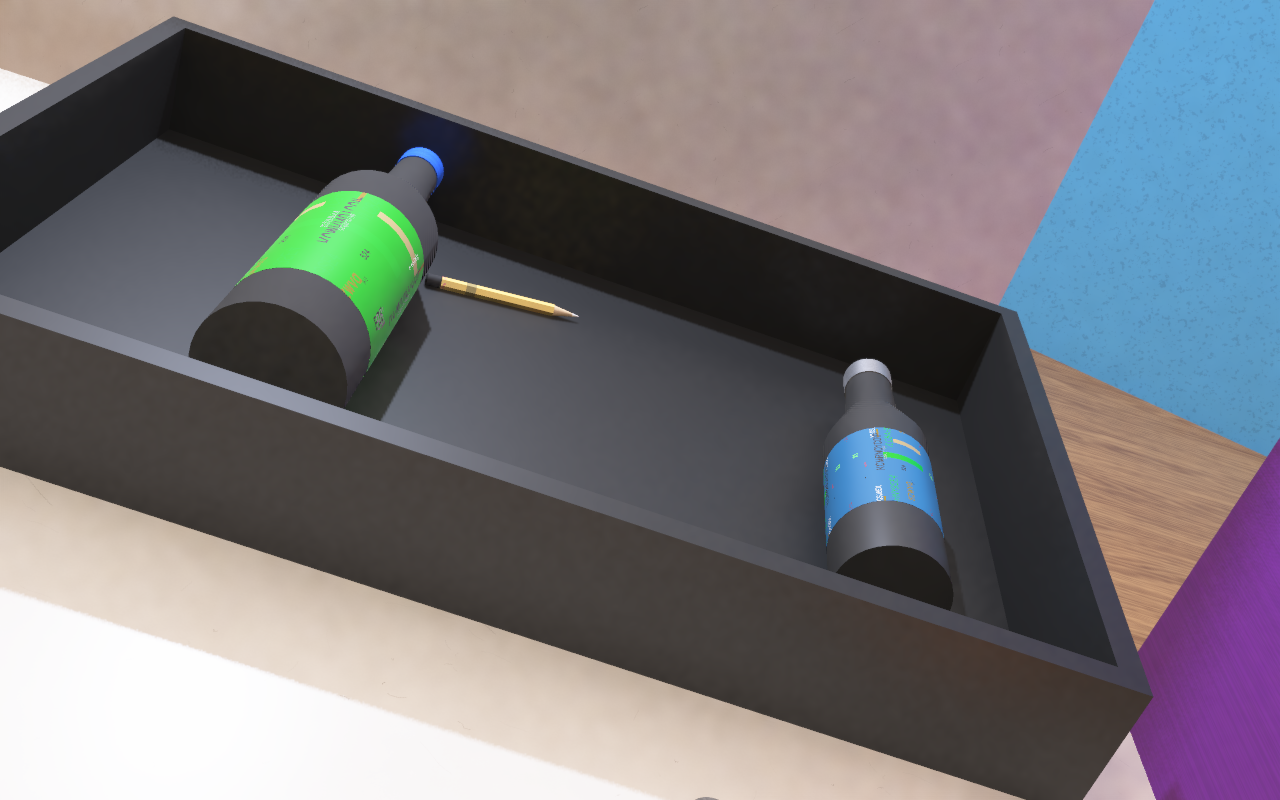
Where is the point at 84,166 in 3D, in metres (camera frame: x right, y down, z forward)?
(-0.326, -0.137, 0.793)

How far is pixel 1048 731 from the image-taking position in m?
0.596

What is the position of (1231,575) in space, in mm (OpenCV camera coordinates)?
(448, 133, 1025)

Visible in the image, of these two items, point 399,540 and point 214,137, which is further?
point 214,137

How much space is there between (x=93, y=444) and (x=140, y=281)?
0.192 m

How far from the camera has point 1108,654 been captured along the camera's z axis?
0.605 m

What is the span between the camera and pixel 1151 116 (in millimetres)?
2602

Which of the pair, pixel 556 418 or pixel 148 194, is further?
pixel 148 194

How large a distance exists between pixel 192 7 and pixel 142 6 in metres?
0.038

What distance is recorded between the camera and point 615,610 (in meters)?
0.587

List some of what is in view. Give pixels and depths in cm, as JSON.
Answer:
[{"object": "pencil", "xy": [495, 295], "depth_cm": 85.0}]

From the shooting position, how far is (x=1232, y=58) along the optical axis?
251.6 centimetres

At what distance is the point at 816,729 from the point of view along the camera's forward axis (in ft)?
1.994

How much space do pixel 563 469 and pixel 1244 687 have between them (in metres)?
0.560

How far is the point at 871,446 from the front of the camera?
2.393 ft

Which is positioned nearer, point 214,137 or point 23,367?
point 23,367

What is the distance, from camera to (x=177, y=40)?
0.875 m

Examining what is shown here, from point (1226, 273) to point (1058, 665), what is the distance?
2.327 metres
